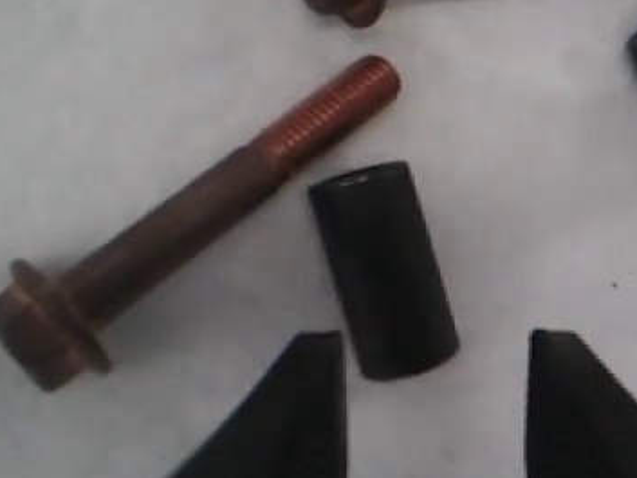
In reality, the short black cylindrical sleeve at x=383, y=271 is 1.7 cm wide.
The real-world length of the short black cylindrical sleeve at x=383, y=271 comes to approximately 3.4 cm.
From the lens, the short black cylindrical sleeve at x=383, y=271 is about 14.2 cm away.
